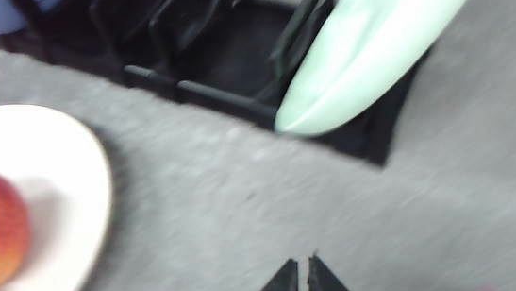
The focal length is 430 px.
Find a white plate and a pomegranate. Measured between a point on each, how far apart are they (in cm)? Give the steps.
White plate: at (73, 181), depth ≈ 31.1 cm
Pomegranate: at (7, 229), depth ≈ 25.1 cm
Difference across the image ≈ 2.7 cm
Depth difference = 31.1 - 25.1 = 6.0 cm
Straight-line distance = √(difference across the image² + depth difference²) = √(2.7² + 6.0²) = 6.6 cm
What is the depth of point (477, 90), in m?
0.32
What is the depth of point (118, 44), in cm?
32.5
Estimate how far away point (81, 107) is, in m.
0.34
